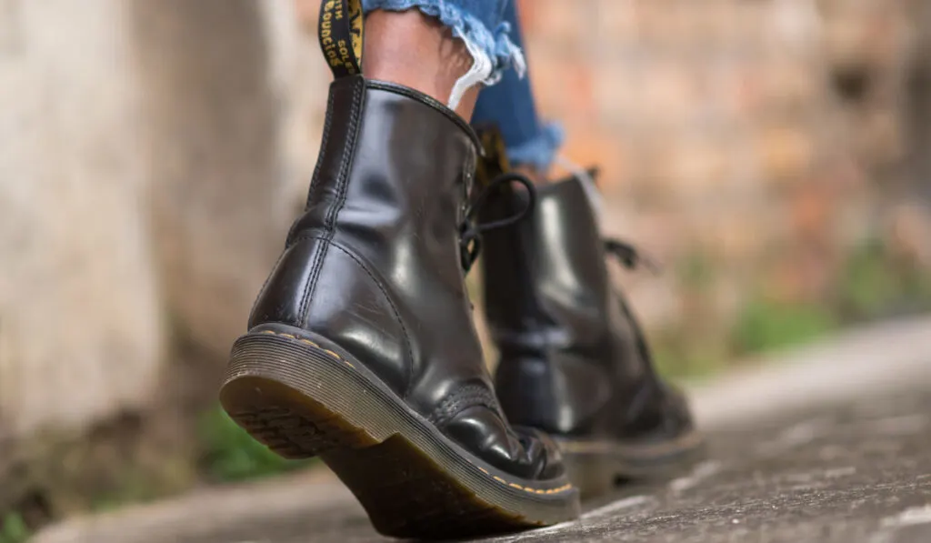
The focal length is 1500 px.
Prompt: What is the length of the boot heel at (293, 396) at its widest or tallest, whichever is longer?
Response: Roughly 3.5 in.

Prompt: how long is the boot shaft at (384, 241) actually, not in the image
Response: 7.0 in, roughly.

Prompt: Give me the depth of the boot heel at (293, 396).
Response: Roughly 30.2 in from the viewpoint.

Prompt: Find the true width of the black leather boot at (576, 342).
Response: About 4.1 in across.

